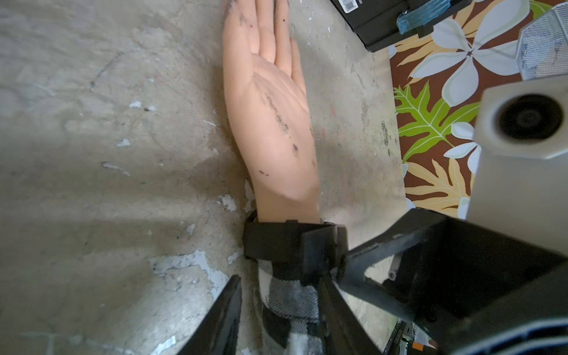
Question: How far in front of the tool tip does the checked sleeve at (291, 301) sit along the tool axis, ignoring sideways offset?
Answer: Around 0.8 cm to go.

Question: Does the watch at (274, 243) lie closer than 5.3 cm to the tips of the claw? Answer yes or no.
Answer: Yes

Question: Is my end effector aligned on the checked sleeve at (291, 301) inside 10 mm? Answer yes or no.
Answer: No

